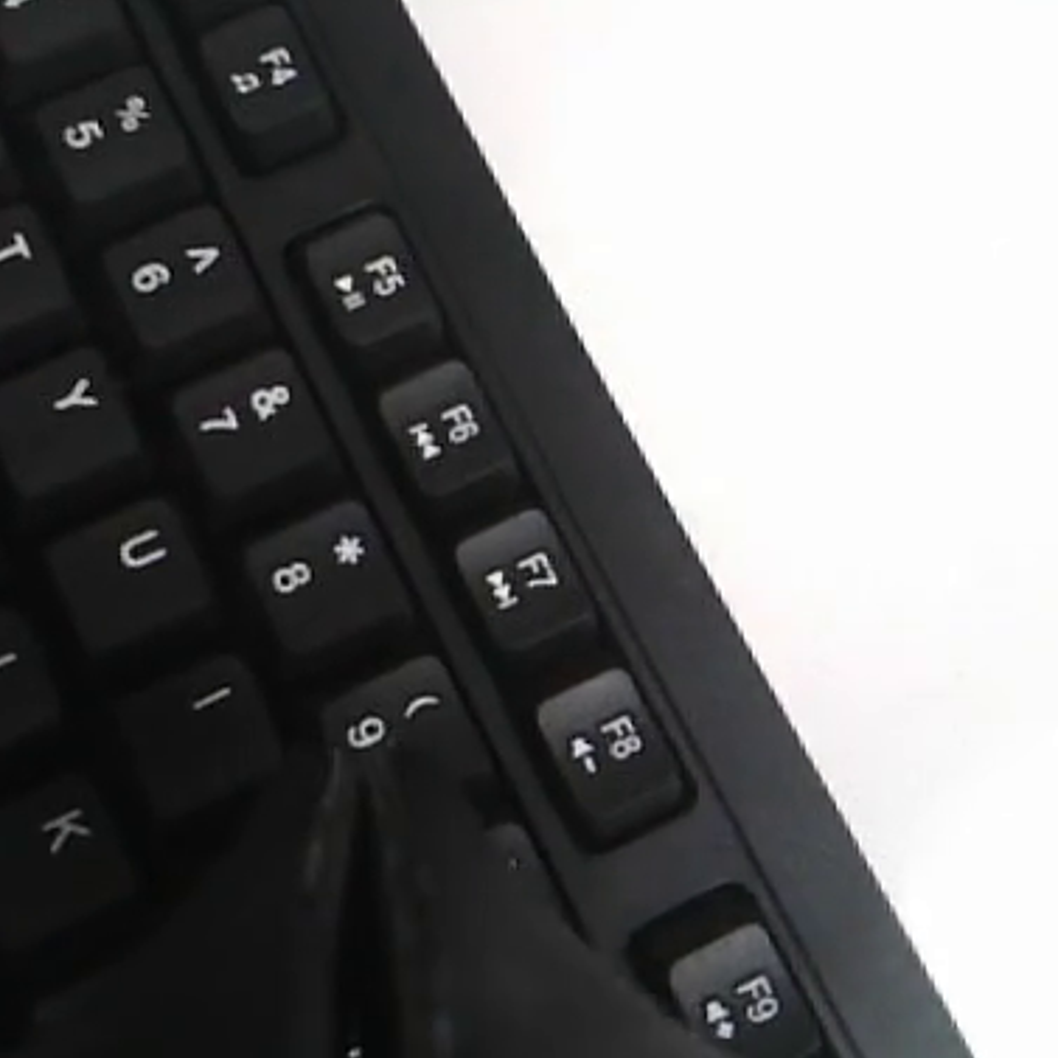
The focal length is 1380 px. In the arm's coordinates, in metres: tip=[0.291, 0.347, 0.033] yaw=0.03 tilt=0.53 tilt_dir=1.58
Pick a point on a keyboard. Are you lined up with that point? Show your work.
Keyboard: at (46, 447)
Going straight down, the gripper lands at: (349, 901)
Error right in the image: about -0.034 m
Error up in the image: about 0.048 m
Image right, in the arm's axes = (cos(yaw), sin(yaw)) = (cos(0.03), sin(0.03)) = (1.000, 0.030)
Image up, in the arm's axes = (-sin(yaw), cos(yaw)) = (-0.030, 1.000)
Move = error right * image right + error up * image up = -0.034 * (1.000, 0.030) + 0.048 * (-0.030, 1.000) = (-0.035, 0.047) m
Goal = tip + move = (0.291, 0.347) + (-0.035, 0.047) = (0.256, 0.394) m
Distance to move = sqrt((-0.035)^2 + 0.047^2) = 0.059 m
Lined up (within 0.02 m)? 0.059 >= 0.02, so no
